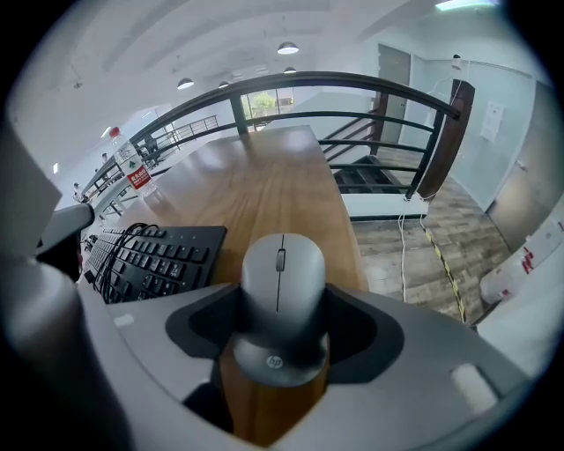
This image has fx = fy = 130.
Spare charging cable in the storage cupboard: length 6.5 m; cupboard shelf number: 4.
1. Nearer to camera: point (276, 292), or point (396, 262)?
point (276, 292)
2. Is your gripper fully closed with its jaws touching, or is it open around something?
Open around something
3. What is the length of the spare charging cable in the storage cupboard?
The spare charging cable is 6.5 m long.
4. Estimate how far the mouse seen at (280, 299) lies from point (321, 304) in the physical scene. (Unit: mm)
about 28 mm
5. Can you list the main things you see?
Mouse, keyboard, bottle, wooden desk, railing, stairs, ceiling lights
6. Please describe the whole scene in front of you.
A wooden desk stretches away from the gripper, with a grey mouse between the jaws and a black keyboard to the left. A bottle with a red cap stands farther along the desk's left side. Beyond it are a dark railing, stairs, doors and a wood-look floor under hanging lights.
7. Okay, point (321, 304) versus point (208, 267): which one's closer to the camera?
point (321, 304)
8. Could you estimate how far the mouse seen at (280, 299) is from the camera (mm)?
about 73 mm
